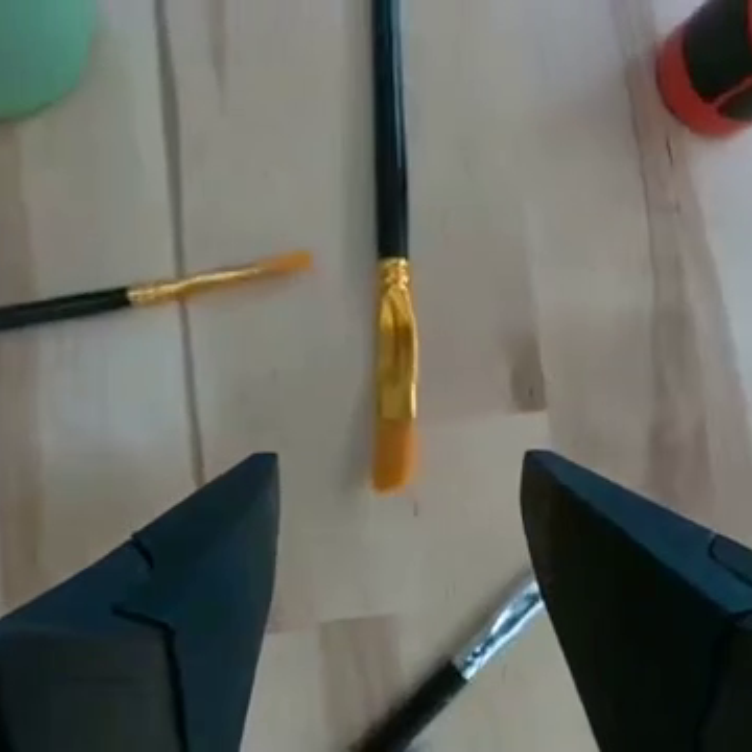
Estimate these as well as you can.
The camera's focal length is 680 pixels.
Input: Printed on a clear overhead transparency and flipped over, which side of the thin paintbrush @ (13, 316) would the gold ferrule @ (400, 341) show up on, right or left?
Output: Left
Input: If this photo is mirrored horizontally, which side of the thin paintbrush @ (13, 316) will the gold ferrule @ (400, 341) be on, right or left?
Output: Left
